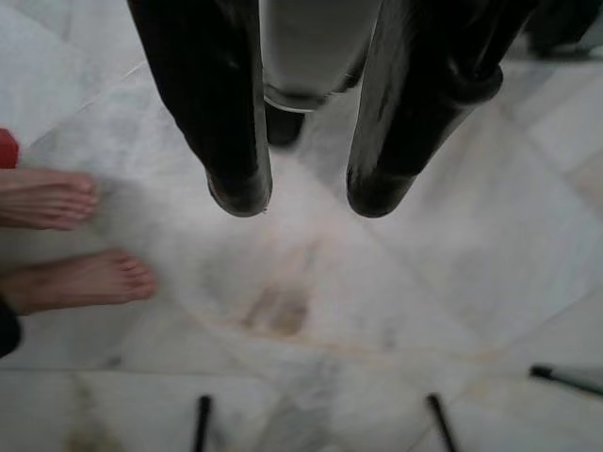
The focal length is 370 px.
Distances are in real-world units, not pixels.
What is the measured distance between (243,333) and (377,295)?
244 mm

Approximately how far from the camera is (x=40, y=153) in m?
0.62

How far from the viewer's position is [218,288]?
652 mm

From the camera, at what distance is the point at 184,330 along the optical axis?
0.65m

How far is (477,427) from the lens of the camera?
0.76 metres

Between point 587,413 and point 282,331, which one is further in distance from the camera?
point 587,413

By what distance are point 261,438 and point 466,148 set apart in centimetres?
63.3

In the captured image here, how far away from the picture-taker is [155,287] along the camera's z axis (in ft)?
2.09

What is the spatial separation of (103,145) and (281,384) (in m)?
0.51

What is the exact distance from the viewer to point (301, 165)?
0.65 metres

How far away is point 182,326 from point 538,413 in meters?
0.76

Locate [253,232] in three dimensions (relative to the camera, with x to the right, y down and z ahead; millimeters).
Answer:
(-81, 4, 651)

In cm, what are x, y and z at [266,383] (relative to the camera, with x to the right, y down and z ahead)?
(-6.2, 27.1, 66.7)

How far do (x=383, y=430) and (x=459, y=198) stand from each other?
0.45 metres

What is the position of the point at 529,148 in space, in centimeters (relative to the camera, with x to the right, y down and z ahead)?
(41.8, -14.9, 69.3)

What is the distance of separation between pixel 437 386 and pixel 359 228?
1.119 ft

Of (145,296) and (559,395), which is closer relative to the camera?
(145,296)

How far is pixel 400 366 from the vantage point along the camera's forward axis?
0.69 metres

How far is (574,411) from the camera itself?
814 mm

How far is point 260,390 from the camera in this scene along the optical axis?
667 mm
